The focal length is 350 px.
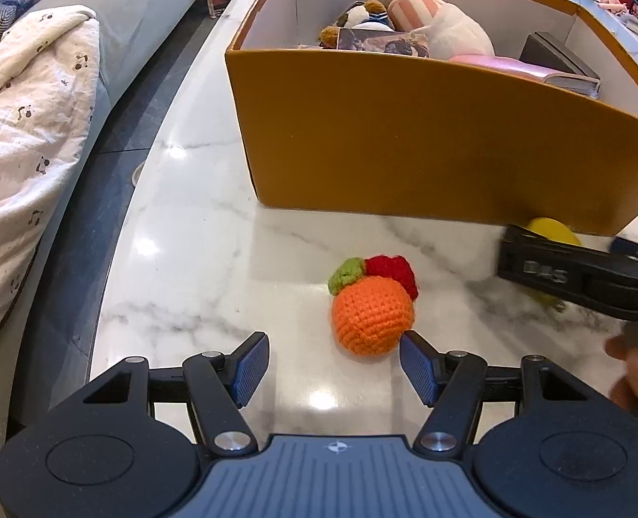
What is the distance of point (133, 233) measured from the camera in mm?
209

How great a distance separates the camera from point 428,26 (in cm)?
21.8

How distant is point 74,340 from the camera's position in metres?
0.550

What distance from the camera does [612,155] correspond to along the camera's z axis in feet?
0.446

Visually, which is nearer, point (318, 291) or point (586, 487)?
point (586, 487)

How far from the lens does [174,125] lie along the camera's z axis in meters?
0.259

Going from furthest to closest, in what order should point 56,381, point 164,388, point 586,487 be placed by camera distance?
point 56,381 → point 164,388 → point 586,487

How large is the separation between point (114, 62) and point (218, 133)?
635 millimetres

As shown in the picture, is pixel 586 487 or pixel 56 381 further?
pixel 56 381

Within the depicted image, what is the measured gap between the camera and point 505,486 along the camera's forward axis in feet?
0.144

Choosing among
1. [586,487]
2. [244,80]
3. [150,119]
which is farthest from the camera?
[150,119]

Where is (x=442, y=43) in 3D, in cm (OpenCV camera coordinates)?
(9.1, -16.2, 21.6)

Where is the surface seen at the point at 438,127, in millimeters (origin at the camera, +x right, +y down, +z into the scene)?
(55, -60, 147)

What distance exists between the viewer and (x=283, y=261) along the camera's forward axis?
0.663 ft

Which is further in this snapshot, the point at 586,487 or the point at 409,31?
the point at 409,31

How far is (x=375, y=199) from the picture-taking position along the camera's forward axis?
0.666 feet

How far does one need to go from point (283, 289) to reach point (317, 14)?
0.252 meters

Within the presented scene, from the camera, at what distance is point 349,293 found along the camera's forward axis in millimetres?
168

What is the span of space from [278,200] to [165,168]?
0.097 m

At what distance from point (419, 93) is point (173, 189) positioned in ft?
0.566

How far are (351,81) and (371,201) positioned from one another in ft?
0.282

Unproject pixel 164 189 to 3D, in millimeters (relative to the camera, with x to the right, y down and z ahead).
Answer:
(-108, -48, 226)

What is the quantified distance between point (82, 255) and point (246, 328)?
64.0cm
